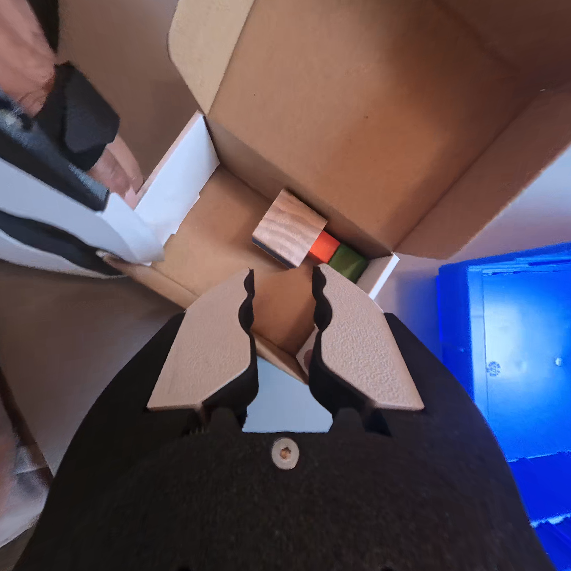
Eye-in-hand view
depth check: the point at 4,248 beyond the point at 527,331?

No.

Identify the one closer to the camera: the point at 268,278 or the point at 264,107.

The point at 264,107.

Which is closer to where the photo was taken from, the point at 95,302 or the point at 355,313?

The point at 355,313.

